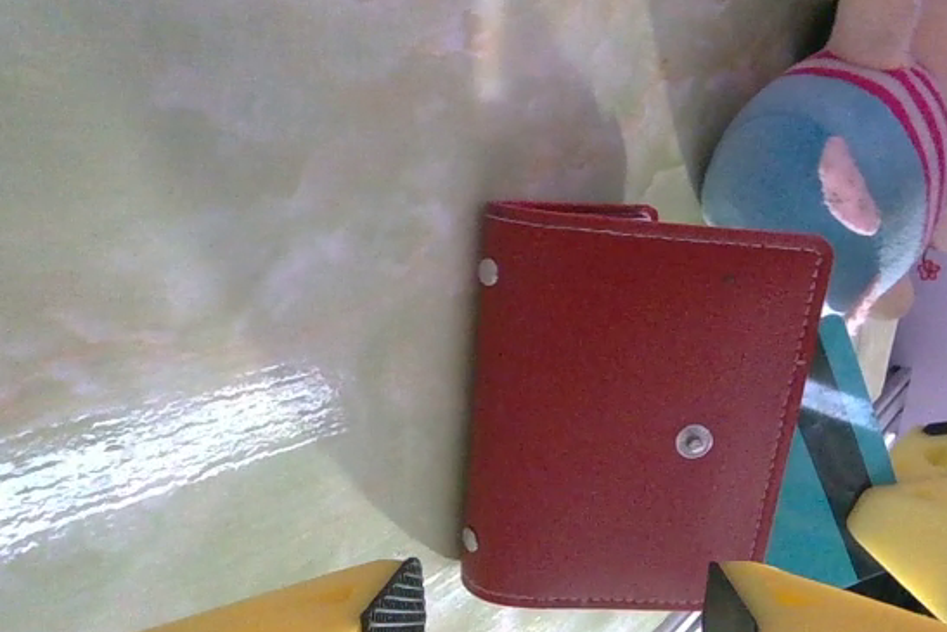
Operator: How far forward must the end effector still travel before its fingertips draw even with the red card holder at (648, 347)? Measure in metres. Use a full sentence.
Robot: Counting only the direction the gripper points, the red card holder at (648, 347) is ahead of the jaw tips by 0.071 m.
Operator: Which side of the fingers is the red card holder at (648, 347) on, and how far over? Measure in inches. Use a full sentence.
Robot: Centering the tool tip on the red card holder at (648, 347) calls for a sideways translation of 0.8 in to the right.
